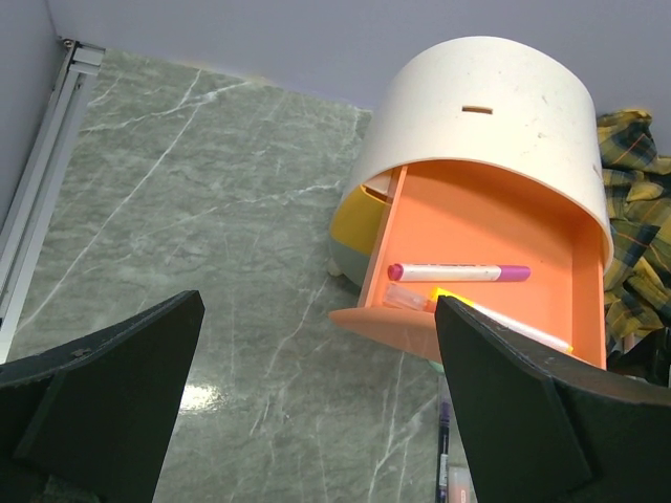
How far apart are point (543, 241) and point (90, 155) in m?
0.47

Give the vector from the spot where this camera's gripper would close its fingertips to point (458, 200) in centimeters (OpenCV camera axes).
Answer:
(11.1, -6.3, 19.7)

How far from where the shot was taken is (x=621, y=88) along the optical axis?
1.991 ft

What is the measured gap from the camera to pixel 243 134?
527mm

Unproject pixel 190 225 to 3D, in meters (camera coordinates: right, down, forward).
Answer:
(-0.159, -0.031, 0.452)

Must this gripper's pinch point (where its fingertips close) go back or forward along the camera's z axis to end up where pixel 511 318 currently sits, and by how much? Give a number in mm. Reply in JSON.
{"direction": "forward", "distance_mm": 169}

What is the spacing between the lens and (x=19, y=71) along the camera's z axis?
0.43 metres

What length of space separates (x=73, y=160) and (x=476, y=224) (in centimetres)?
41.9

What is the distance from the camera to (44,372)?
75 mm

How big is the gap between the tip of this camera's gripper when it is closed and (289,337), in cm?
29.9

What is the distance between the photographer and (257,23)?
50.6 centimetres

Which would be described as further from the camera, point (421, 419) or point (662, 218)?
point (662, 218)

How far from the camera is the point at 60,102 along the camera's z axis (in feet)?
1.60

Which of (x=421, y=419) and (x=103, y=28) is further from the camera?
(x=103, y=28)

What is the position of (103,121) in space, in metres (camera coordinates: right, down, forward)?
(-0.267, -0.154, 0.470)

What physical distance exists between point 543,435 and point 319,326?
386 millimetres

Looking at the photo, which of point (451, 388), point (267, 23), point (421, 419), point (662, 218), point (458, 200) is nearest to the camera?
point (451, 388)

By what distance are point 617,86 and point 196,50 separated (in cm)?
60.6

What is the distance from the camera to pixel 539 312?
32.9 cm

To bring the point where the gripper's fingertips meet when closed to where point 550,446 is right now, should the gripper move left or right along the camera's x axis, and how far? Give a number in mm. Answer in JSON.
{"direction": "right", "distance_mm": 44}

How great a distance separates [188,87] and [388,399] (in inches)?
18.02

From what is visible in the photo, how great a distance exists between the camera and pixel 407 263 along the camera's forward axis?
0.31m

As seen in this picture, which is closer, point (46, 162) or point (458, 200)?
point (458, 200)

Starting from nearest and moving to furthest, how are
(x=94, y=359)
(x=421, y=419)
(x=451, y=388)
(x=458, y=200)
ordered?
1. (x=94, y=359)
2. (x=451, y=388)
3. (x=458, y=200)
4. (x=421, y=419)

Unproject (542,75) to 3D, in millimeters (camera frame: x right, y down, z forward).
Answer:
(176, -151, 343)

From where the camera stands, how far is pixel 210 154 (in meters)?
0.50

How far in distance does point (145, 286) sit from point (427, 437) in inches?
13.21
